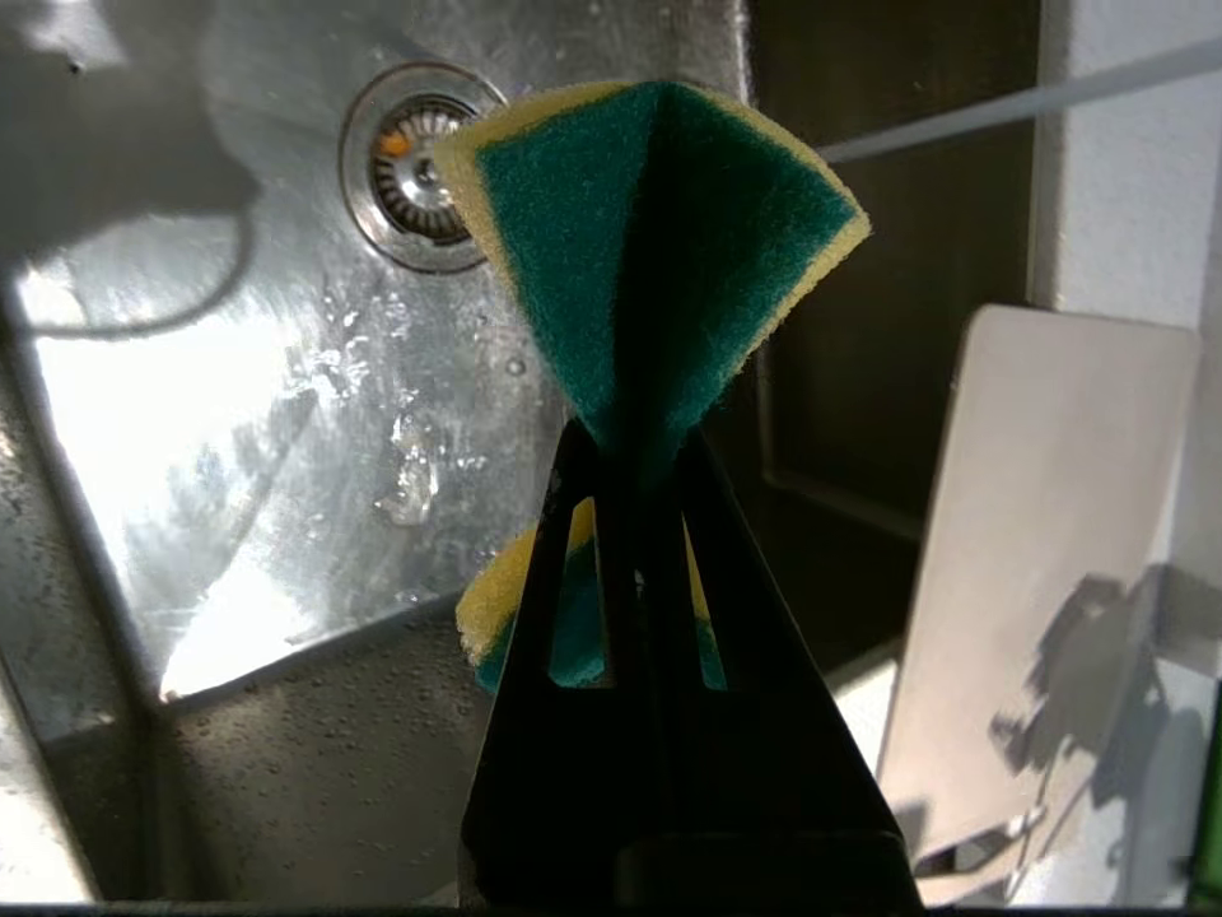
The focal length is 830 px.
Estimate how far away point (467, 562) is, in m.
0.546
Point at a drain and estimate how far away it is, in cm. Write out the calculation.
Location: (423, 99)
Edge pixels: (402, 264), (429, 62)
Size in pixels = √((429 - 402)² + (264 - 62)²) = 204 px
Real size ≈ 11.4 cm
Depth = focal length × real size / size in pixels = 830 × 11.4 / 204 = 46.4 cm
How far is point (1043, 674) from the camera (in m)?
0.524
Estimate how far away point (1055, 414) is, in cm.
46.1
